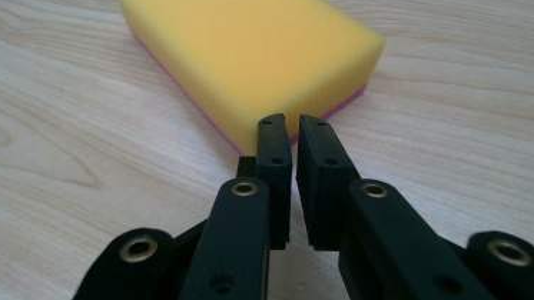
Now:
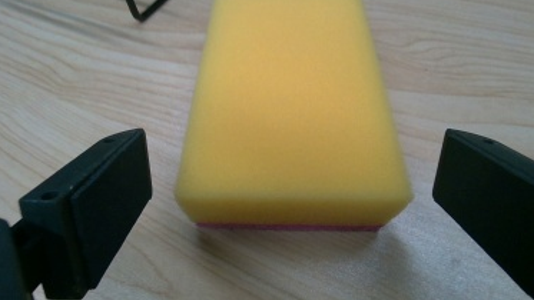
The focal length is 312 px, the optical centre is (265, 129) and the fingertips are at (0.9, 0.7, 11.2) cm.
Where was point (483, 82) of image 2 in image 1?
[383, 25]
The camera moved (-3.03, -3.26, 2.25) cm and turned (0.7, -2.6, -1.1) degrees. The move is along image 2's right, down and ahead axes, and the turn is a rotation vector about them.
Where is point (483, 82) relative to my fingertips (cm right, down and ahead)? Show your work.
In image 1: (383, 25)
Lens distortion: small
Without the rotation = (383, 25) rotated by (-0.7, 2.6, 1.1) degrees = (401, 30)
Shift in x = 401 − 483 = -82 px
Pixels from centre = 401 − 265 = 136 px
Depth = (focal length × move right − pixels from centre × move ahead) ÷ shift = (312 × (-3.03) − 136 × 2.25) ÷ (-82) = (-945.36 − 306) ÷ (-82) = -1251.36 ÷ (-82) = 15.3 cm
Right of the camera = (x − centre x) × depth ÷ focal length = (483 − 265) × 15.3 ÷ 312 = 10.7 cm
Down from the camera = (y − centre y) × depth ÷ focal length = (82 − 129) × 15.3 ÷ 312 = -2.3 cm
From the fingertips = (right, down, depth) − fingertips = (10.7, -2.3, 15.3) − (0.9, 0.7, 11.2) = (9.8, -3.0, 4.1) cm
Between the fingers? no
